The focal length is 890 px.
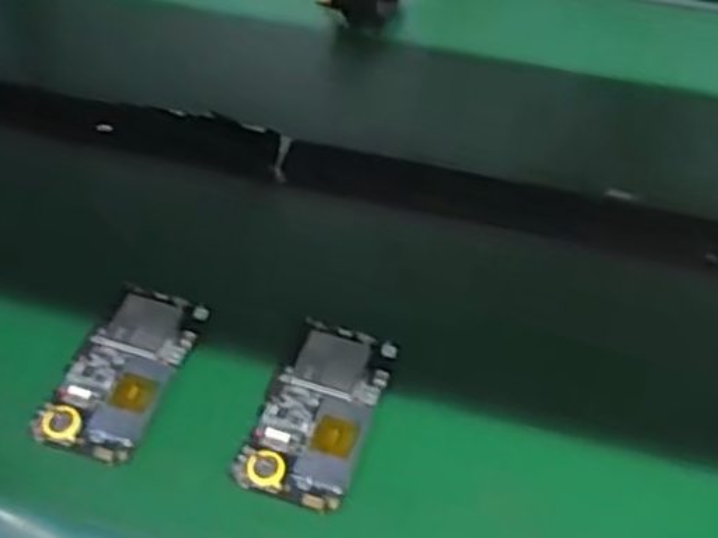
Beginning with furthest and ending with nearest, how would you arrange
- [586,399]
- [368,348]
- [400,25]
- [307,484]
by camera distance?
[400,25], [586,399], [368,348], [307,484]

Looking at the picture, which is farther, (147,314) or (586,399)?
(586,399)

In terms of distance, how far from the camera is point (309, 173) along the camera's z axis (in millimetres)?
687

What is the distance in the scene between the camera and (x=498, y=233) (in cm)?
68.2

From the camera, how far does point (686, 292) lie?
0.64 meters

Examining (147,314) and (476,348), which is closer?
(147,314)

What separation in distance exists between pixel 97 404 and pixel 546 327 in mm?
322

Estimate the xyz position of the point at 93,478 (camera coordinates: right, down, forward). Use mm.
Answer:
(-153, 121, 507)

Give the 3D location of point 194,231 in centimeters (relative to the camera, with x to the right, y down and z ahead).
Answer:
(-22.8, -5.1, 122.7)

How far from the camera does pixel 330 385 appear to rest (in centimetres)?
54.9

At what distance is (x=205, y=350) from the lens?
568 mm

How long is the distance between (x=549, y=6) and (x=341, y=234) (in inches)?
14.13

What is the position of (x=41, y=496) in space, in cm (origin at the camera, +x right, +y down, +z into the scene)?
(-18.1, 13.0, 50.2)

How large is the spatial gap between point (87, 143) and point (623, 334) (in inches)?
28.31

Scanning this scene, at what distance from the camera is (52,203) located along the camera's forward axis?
111.8cm

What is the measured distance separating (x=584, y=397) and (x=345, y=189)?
9.08 inches

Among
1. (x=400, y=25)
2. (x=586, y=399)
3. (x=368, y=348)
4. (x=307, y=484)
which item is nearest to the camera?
(x=307, y=484)

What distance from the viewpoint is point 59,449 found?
0.52m

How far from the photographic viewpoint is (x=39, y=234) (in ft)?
3.66

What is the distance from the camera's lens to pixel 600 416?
0.63 m

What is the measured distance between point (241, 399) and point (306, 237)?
0.548ft

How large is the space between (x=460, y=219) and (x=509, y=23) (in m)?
0.26

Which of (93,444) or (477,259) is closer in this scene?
(93,444)
